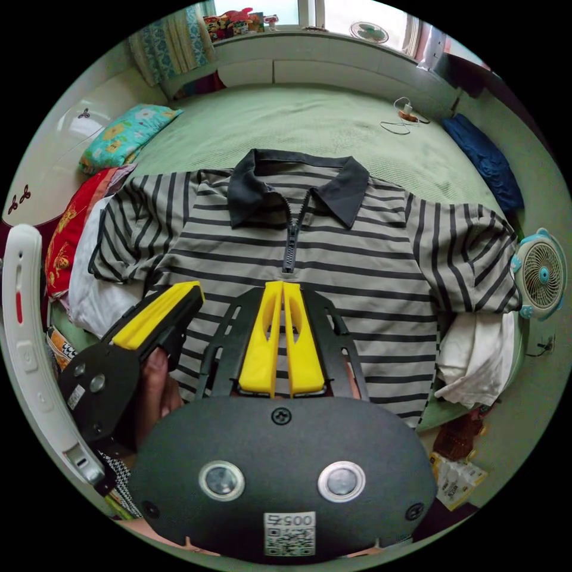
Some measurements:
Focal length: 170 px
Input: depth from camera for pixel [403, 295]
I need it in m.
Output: 0.262 m or so.
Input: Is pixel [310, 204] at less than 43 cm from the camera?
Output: Yes
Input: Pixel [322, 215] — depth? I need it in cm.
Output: It's about 31.9 cm away.
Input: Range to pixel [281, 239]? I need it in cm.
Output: Pixel [281, 239] sits about 31.6 cm away.
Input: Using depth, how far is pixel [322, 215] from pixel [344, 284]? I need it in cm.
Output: Close to 14.9 cm.
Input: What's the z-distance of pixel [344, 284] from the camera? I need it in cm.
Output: Looks like 28.8 cm.
